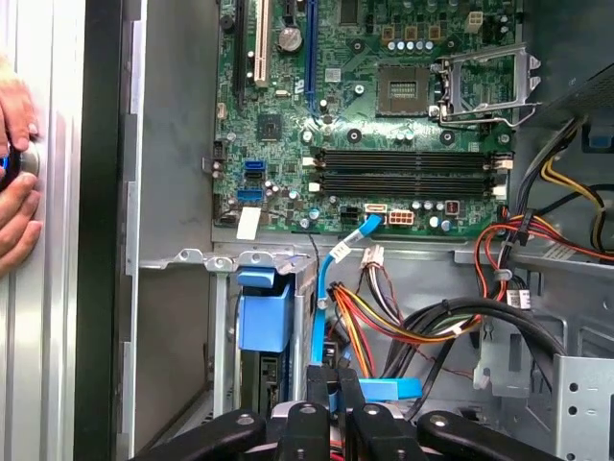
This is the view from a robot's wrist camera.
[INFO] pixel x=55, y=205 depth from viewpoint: 0.37 m
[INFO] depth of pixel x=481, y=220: 0.30 m
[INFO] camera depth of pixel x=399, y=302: 0.32 m
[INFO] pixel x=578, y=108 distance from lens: 0.26 m
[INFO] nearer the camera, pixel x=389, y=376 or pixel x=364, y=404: pixel x=364, y=404
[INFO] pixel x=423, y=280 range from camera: 0.32 m
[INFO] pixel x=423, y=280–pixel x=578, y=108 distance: 0.17 m
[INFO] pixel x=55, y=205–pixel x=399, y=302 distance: 0.34 m
